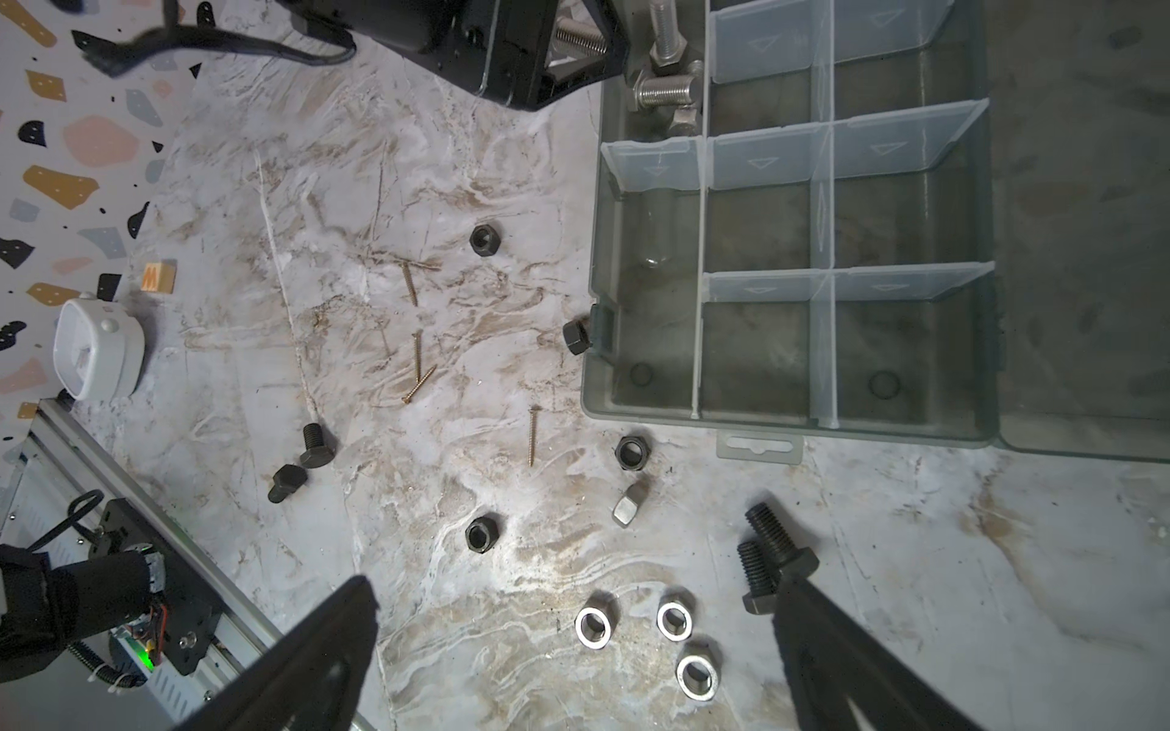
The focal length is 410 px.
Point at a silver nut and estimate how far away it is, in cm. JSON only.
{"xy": [631, 501], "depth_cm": 25.3}
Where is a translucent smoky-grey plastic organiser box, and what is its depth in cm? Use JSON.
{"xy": [777, 348], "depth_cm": 25.8}
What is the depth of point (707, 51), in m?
0.23
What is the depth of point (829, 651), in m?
0.07
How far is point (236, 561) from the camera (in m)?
0.39
